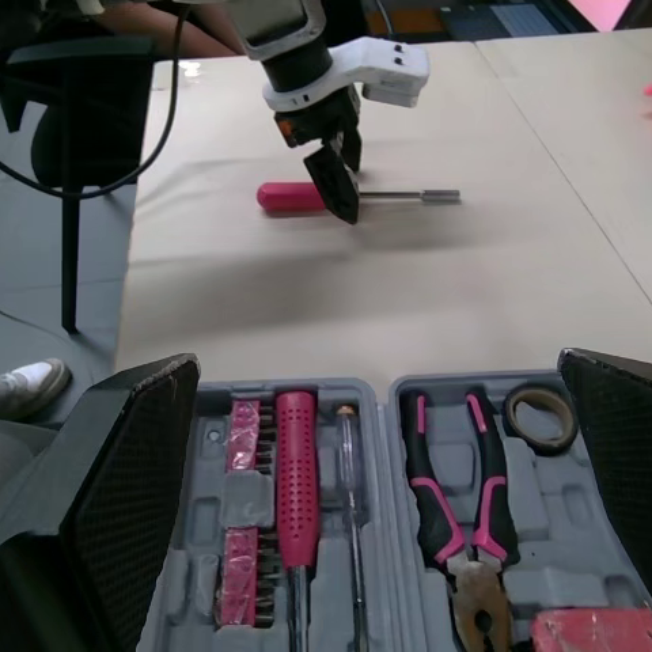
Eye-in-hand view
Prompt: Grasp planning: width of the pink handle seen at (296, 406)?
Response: approximately 2.2 cm

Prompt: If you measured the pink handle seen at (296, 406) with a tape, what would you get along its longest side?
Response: approximately 9.8 cm

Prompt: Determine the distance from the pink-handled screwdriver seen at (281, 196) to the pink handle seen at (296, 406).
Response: approximately 20.2 cm

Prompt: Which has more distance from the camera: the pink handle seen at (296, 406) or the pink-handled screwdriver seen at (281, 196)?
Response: the pink-handled screwdriver

